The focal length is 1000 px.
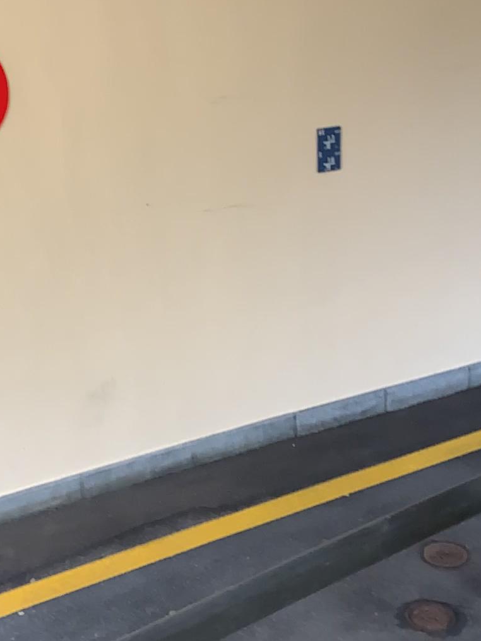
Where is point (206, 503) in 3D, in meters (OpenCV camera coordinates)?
(-0.17, 0.92, 5.01)

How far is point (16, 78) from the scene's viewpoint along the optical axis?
4.28 meters

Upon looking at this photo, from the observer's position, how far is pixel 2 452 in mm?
4747

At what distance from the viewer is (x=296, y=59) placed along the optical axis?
493 cm

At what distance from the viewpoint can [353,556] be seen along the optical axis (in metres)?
1.10

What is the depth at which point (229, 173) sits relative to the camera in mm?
4942

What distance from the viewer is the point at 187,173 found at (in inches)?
190

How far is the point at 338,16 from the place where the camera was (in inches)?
194

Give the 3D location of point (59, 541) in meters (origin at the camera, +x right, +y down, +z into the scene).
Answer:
(-0.84, 1.03, 4.65)

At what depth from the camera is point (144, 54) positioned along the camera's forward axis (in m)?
4.55

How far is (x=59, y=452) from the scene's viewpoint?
16.1ft
